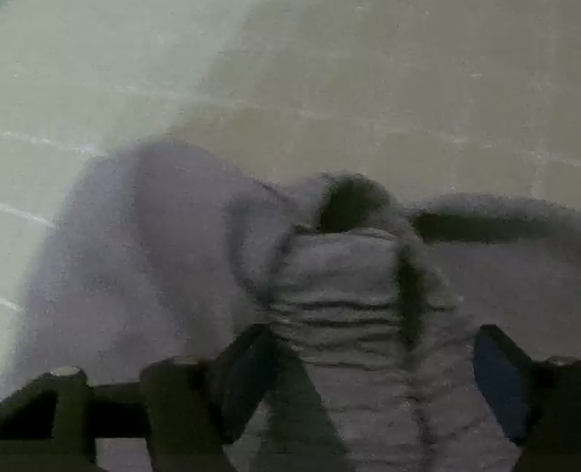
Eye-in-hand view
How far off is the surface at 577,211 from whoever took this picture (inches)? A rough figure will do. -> Estimated at 8 inches.
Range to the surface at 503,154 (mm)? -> Maybe 238 millimetres.
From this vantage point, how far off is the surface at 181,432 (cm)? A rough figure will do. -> Close to 8 centimetres.
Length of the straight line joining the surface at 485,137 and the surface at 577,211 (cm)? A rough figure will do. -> ~7 centimetres
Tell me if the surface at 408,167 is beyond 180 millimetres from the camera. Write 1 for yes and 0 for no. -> 1
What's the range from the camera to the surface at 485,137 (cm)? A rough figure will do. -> The depth is 25 centimetres.
